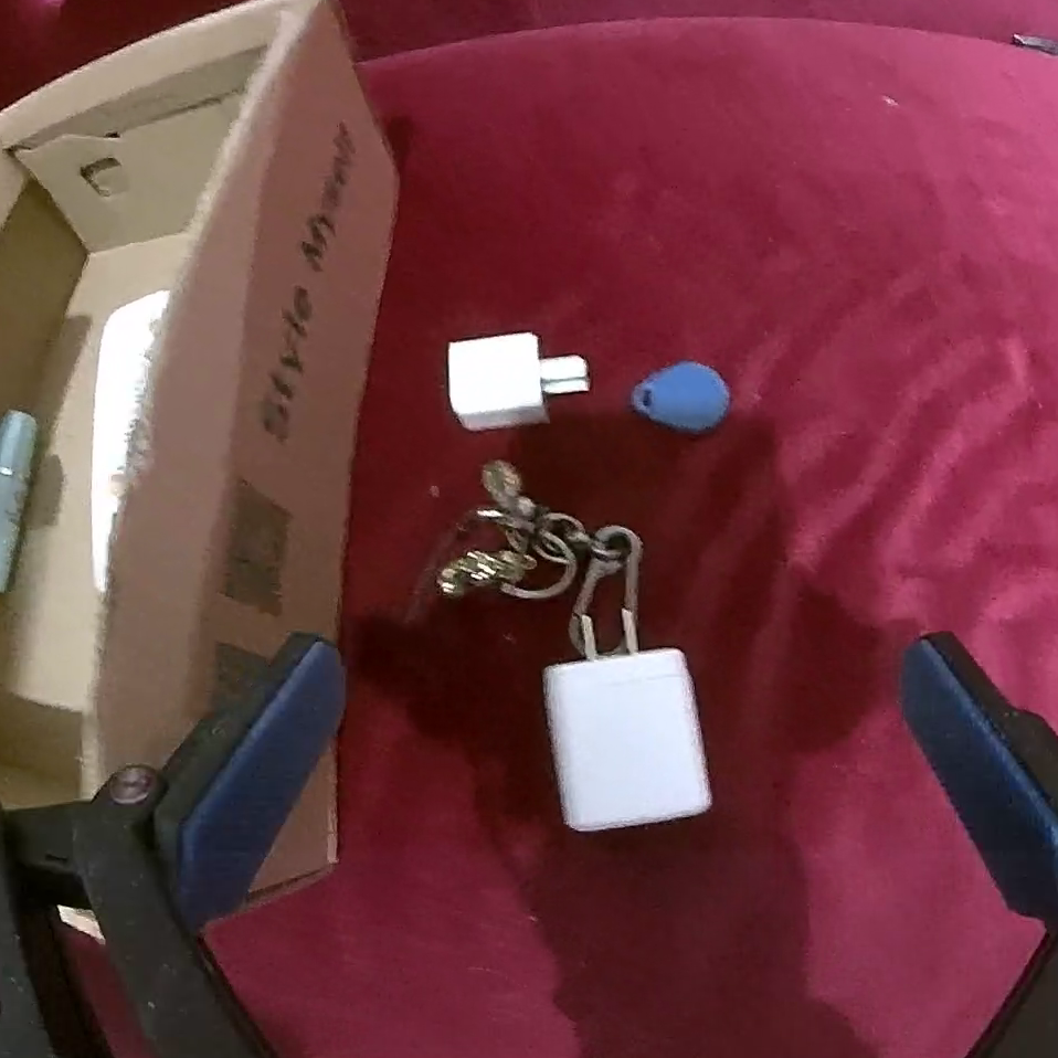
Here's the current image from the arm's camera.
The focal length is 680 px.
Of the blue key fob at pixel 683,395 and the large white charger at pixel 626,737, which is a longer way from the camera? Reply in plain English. Of the pair the blue key fob at pixel 683,395 and the large white charger at pixel 626,737, the one farther out is the blue key fob.
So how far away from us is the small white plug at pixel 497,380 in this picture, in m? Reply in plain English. In this image, the depth of the small white plug at pixel 497,380 is roughly 0.225 m.
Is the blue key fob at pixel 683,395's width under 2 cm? no
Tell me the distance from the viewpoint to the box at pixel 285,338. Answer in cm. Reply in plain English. The range from the camera to the box at pixel 285,338 is 18.8 cm.
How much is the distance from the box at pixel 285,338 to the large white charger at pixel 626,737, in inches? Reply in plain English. The 3D distance between the box at pixel 285,338 and the large white charger at pixel 626,737 comes to 6.1 in.
